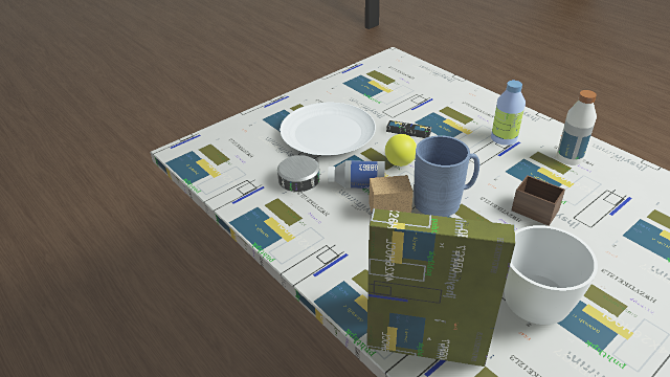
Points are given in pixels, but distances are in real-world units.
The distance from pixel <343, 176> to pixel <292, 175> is 4.0 in.
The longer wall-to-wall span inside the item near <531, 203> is 2.7 in.
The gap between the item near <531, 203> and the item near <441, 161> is 2.9 in.
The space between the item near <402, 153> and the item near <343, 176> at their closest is 1.1 in.
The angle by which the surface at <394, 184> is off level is 0 degrees.
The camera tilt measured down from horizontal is 39 degrees.
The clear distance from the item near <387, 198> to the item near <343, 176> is 0.9 in.
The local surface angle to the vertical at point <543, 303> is 8 degrees.
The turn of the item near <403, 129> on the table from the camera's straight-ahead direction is 70 degrees.
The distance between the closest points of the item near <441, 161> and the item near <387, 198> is 0.4 in.
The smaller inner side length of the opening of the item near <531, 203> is 1.9 in.
